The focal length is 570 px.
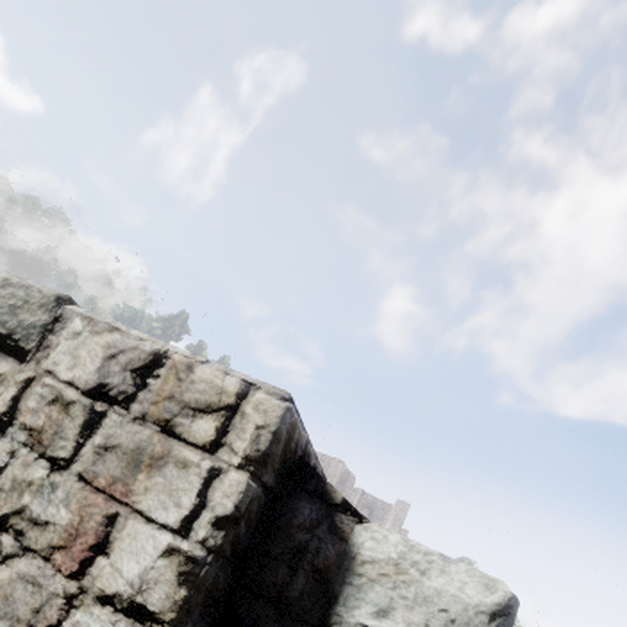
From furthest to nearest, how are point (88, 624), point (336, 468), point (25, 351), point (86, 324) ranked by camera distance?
point (336, 468), point (25, 351), point (86, 324), point (88, 624)

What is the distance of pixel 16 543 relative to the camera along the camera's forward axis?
6.74 ft

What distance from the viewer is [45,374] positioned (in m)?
2.46

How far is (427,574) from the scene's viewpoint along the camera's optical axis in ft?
6.99

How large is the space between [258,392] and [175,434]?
37 centimetres

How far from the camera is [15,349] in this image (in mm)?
3009

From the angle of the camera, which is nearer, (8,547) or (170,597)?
(170,597)

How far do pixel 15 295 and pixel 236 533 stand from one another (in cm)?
210

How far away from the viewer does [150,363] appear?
2.41 meters

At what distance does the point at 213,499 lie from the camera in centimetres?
204

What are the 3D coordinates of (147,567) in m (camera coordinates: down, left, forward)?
(0.93, 0.61, 1.94)

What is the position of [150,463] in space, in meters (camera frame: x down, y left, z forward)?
(0.61, 0.65, 2.16)

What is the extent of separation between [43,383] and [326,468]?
68.5 m

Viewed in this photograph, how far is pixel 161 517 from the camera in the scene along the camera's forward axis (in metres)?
2.03

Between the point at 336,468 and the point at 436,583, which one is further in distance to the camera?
the point at 336,468

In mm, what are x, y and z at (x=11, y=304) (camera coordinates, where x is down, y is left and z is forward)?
(-39, 1773, 3190)

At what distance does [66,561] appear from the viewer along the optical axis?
199 cm

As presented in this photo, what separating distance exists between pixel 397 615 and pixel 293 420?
32.6 inches

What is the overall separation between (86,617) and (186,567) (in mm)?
399

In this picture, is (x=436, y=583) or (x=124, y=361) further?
(x=124, y=361)

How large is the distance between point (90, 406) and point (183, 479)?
0.57 m

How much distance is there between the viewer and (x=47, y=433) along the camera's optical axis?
2.30 meters

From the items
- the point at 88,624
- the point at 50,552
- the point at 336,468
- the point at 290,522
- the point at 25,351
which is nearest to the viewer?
the point at 88,624
